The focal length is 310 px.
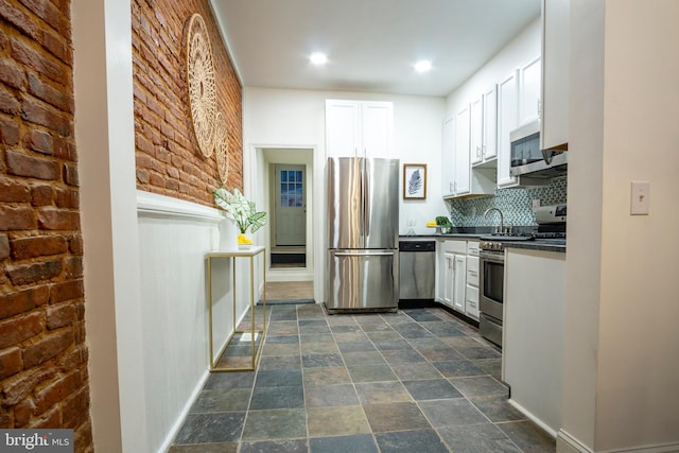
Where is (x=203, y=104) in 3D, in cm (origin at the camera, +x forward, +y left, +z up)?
(204, 91, 81)

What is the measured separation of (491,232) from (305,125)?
2.67 m

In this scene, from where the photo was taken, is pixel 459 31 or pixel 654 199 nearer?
pixel 654 199

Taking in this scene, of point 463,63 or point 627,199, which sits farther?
point 463,63

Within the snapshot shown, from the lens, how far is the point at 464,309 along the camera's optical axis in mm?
3232

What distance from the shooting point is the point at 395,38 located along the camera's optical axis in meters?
2.92

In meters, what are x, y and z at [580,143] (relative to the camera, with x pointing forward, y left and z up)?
(1.23, -0.97, 0.33)

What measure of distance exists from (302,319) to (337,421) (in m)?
1.81

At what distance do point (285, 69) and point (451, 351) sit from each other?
3.36 meters

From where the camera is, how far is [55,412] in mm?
803

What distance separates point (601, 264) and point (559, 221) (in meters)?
1.43

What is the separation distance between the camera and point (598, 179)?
1.16 metres

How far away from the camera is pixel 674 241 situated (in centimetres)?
119

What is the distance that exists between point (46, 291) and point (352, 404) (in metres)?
1.53

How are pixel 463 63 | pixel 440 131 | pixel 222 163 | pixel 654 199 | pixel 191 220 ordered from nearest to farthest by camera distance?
1. pixel 654 199
2. pixel 191 220
3. pixel 222 163
4. pixel 463 63
5. pixel 440 131

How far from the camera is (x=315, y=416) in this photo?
1651 mm

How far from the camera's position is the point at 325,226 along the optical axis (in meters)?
3.87

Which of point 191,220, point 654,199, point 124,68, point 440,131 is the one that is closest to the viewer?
point 124,68

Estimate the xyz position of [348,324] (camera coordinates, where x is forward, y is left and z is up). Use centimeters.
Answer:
(326, -10, -104)

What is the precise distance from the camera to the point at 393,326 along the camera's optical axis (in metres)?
3.17

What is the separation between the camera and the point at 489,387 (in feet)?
6.38

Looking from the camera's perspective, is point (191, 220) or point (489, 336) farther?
point (489, 336)

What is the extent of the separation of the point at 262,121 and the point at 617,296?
3.84 metres
